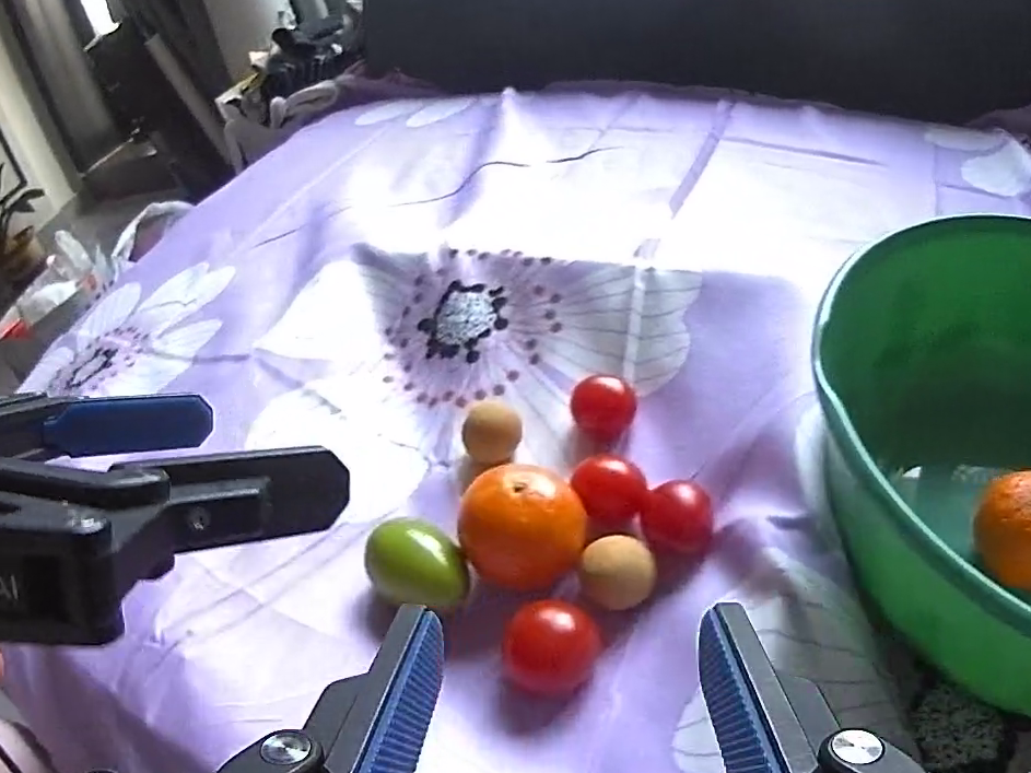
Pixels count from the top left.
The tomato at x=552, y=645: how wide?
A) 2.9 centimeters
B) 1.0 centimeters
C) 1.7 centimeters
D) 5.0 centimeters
A
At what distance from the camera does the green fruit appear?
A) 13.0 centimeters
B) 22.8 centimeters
B
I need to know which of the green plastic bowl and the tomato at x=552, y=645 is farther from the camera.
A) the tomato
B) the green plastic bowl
B
